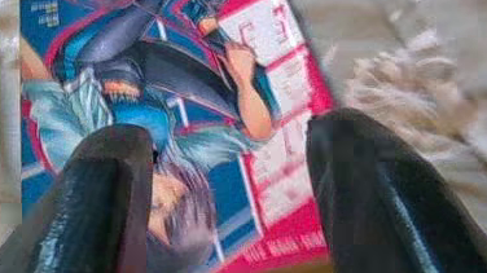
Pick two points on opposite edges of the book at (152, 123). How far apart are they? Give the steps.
Real size: about 14.7 cm
Endpoints: (20, 138), (332, 104)
Size in pixels = sqrt((332 - 20)^2 + (138 - 104)^2) = 314 px
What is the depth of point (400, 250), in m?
0.06
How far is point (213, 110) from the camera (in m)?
0.25
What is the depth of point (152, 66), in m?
0.27
